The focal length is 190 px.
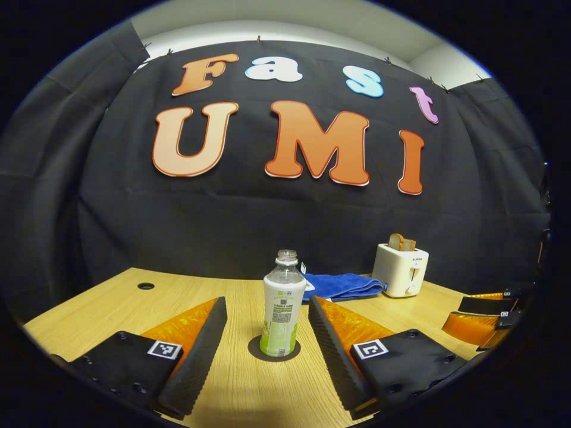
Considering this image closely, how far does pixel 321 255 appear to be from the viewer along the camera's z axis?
25.31 inches

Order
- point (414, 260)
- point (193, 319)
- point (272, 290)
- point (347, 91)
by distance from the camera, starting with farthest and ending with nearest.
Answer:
point (347, 91)
point (414, 260)
point (272, 290)
point (193, 319)

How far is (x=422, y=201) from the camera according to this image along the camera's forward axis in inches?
27.07

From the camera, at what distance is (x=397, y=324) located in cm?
32.0

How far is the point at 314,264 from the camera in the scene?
0.64 meters

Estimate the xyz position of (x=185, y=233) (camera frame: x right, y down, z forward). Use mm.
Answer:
(-319, 72, 544)

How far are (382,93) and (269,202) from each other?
30.08 inches

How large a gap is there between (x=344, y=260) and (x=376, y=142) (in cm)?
50.9

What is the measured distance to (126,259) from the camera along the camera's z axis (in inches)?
20.04

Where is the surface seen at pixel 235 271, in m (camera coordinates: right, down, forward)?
(-0.167, 0.221, 0.600)

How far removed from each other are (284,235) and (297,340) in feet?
1.25

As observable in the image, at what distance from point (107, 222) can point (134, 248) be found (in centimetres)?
16.6

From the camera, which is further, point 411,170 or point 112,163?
point 411,170

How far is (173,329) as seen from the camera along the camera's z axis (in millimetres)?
83

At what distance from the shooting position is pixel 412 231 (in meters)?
0.70

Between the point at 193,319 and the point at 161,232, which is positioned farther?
the point at 161,232

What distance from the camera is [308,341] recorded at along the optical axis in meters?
0.28

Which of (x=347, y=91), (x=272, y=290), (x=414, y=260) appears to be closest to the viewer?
(x=272, y=290)

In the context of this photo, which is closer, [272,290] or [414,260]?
[272,290]

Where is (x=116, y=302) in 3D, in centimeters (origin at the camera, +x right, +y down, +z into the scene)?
(-41.0, 25.2, 27.7)

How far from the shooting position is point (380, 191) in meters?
0.64

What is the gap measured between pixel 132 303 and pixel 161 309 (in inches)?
3.39

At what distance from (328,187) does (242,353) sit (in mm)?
563
